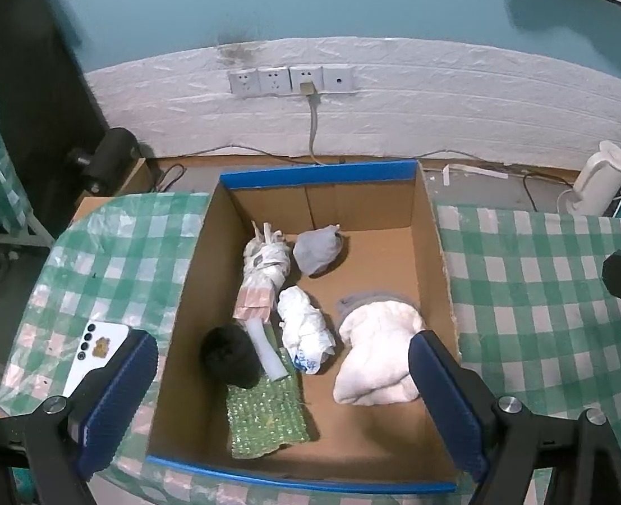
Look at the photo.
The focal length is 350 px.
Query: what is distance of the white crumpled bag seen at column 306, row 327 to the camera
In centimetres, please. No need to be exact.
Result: About 32cm
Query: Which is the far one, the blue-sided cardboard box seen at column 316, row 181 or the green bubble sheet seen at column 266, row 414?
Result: The blue-sided cardboard box
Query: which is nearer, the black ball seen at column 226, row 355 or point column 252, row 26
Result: The black ball seen at column 226, row 355
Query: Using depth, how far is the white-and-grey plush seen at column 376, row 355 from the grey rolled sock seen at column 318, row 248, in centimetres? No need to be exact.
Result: About 14cm
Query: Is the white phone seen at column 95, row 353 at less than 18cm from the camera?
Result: No
